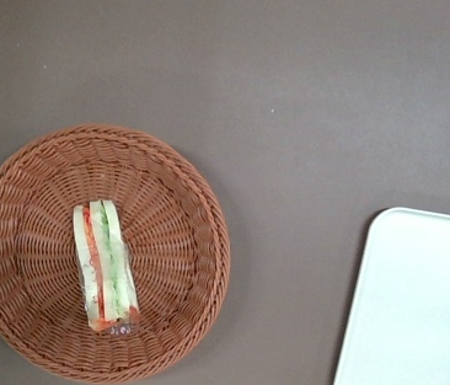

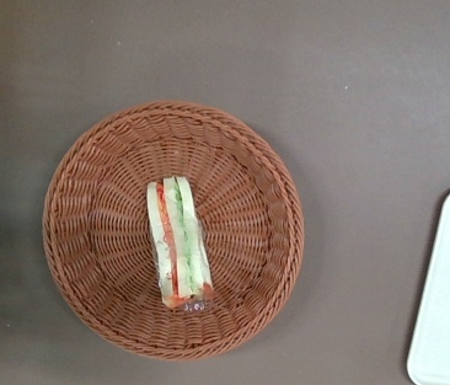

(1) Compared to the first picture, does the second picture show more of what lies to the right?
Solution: no
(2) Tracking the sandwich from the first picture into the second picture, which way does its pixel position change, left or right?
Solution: right
